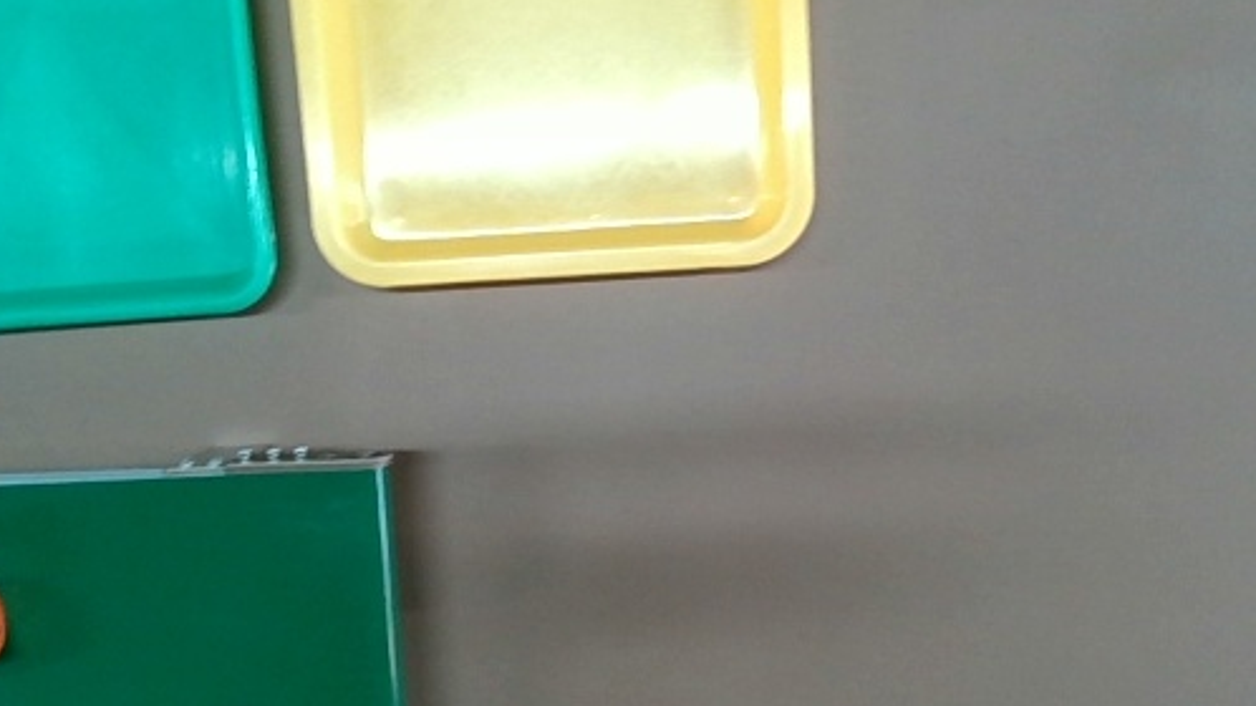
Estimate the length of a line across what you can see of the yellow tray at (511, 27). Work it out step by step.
Actual size ≈ 26.7 cm
Endpoints: (295, 34), (804, 19)
Size in pixels = √((804 - 295)² + (34 - 19)²) = 509 px
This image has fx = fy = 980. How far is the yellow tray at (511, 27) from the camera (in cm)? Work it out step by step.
Distance = focal length · actual size / size in pixels = 980 · 26.7 / 509 = 51.4 cm
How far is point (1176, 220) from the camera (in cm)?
52.9
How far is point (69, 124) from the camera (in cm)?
53.9
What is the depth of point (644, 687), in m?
0.571
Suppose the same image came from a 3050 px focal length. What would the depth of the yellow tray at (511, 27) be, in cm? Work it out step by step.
Distance = focal length · actual size / size in pixels = 3050 · 26.7 / 509 = 160.0 cm
